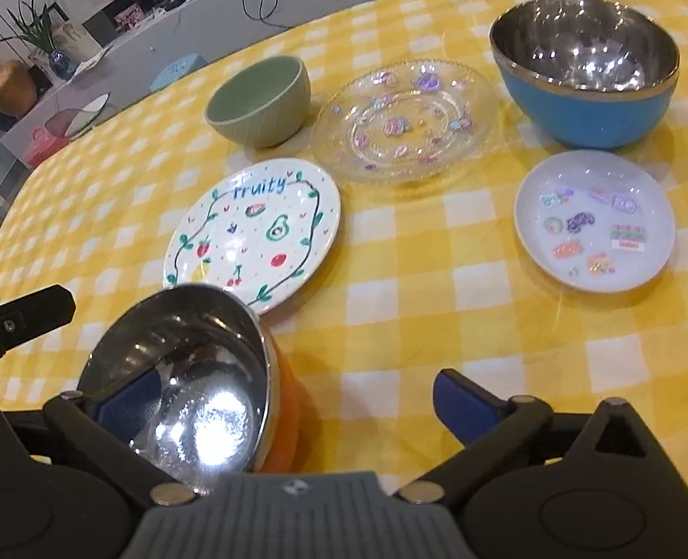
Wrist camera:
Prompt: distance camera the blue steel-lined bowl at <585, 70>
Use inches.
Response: 9in

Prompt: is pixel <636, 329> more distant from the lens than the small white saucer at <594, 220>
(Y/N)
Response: N

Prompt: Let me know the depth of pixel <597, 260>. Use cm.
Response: 20cm

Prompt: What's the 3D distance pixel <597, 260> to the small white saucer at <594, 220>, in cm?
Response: 3cm

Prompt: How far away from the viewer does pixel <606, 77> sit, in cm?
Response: 21cm

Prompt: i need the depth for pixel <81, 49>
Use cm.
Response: 161cm

